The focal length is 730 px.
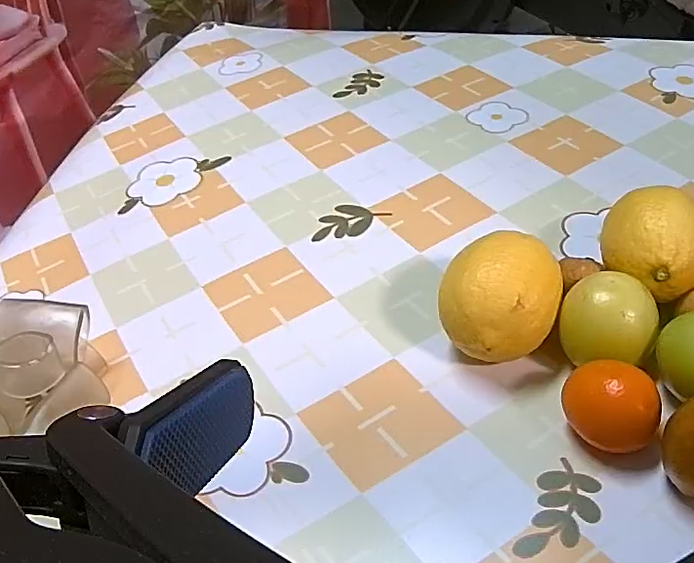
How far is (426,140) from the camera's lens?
0.482 meters

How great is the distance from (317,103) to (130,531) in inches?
19.45

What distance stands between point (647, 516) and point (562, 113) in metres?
0.310

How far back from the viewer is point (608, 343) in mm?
297

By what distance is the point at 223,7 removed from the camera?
3.577ft

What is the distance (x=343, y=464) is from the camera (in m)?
0.309

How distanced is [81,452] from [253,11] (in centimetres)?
114.9

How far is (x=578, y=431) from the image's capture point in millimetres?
283

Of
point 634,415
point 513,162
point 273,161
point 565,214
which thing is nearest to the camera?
point 634,415

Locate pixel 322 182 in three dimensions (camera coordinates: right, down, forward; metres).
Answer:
(-0.016, -0.062, 0.465)

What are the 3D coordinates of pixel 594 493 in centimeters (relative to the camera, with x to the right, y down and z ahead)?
(9.7, 8.8, 27.6)

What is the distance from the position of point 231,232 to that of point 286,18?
0.860m

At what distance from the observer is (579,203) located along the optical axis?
1.348 ft

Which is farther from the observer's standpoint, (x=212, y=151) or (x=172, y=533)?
(x=212, y=151)

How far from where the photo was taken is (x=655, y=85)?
0.497 meters

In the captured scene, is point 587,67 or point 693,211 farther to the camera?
point 587,67

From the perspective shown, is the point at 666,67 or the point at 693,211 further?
the point at 666,67

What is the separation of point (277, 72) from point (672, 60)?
32.4 centimetres

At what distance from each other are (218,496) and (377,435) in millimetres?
75

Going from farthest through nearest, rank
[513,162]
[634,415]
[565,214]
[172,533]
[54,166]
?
[54,166] → [513,162] → [565,214] → [634,415] → [172,533]

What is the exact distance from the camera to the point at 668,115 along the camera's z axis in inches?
18.30

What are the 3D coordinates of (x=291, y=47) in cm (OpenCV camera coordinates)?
(-5.4, -20.6, 62.6)

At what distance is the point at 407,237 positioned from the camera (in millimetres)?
413
